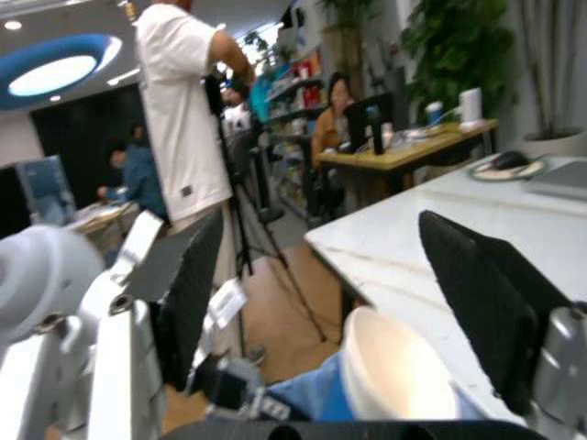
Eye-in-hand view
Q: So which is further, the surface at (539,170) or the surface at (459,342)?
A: surface at (539,170)
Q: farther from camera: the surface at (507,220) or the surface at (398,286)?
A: surface at (507,220)
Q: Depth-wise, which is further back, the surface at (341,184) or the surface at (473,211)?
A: surface at (341,184)
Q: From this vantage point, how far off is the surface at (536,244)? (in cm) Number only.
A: 56.9
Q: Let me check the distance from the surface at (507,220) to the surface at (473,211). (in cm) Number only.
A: 8.9
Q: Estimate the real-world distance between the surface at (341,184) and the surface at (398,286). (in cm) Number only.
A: 192.3
